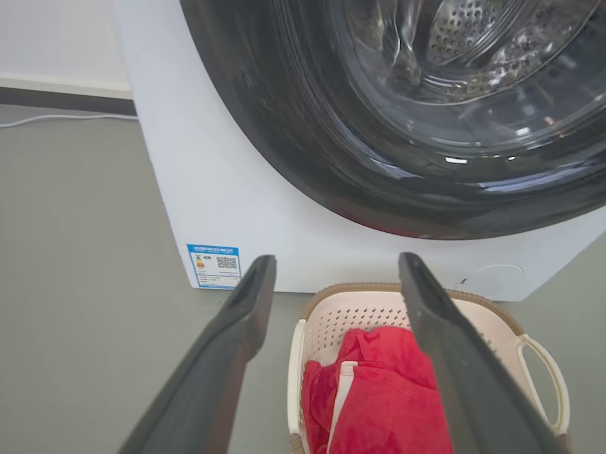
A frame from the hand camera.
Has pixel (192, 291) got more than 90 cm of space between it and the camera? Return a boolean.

false

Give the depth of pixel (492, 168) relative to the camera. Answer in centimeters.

33.3 cm

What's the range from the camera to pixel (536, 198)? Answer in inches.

12.9 in

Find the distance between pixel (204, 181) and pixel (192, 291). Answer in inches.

10.4 in

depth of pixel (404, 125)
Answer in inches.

12.8 in

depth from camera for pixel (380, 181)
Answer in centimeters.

34.5 cm

